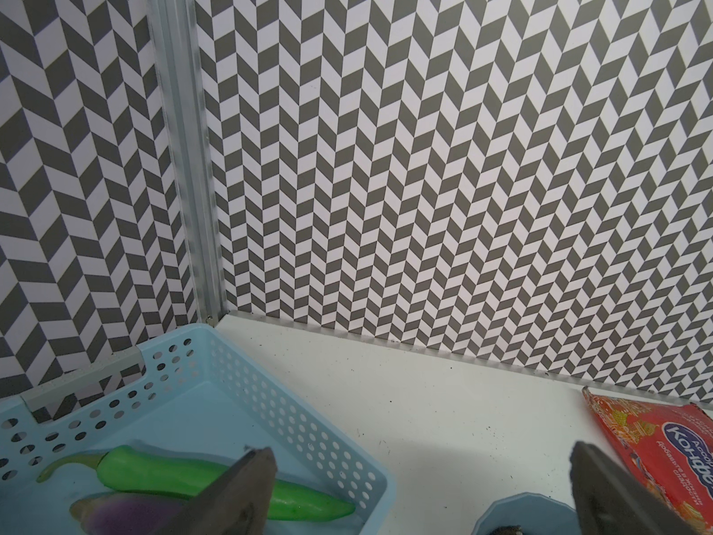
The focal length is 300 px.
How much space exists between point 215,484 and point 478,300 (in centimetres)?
47.5

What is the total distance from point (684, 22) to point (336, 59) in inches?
14.97

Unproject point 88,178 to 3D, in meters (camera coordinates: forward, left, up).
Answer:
(0.334, 0.261, 0.081)

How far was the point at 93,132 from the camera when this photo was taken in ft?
1.083

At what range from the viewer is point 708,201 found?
0.357 meters

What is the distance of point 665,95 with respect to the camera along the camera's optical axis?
0.319 metres

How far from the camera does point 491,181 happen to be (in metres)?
0.397

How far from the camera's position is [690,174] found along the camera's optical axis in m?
0.348

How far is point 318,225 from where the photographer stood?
0.469 meters

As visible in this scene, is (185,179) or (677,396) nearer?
(185,179)

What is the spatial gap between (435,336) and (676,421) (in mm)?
396

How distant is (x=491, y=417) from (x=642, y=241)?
33.5cm

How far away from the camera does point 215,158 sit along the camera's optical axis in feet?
1.484

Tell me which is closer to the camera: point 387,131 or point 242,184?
point 387,131

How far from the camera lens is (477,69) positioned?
0.345m

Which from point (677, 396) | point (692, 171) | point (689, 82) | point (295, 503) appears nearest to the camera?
point (295, 503)

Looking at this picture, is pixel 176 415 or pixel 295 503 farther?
pixel 176 415

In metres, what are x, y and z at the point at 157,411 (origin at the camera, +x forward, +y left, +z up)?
(0.379, 0.232, -0.161)

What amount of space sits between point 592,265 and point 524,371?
0.224 m

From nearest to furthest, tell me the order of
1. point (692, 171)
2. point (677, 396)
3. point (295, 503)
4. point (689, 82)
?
point (295, 503) < point (689, 82) < point (692, 171) < point (677, 396)

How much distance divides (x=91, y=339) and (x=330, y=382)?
28.5cm

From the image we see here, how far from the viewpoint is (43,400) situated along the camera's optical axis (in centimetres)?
29.7

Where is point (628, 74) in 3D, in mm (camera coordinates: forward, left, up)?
(318, -315, 211)
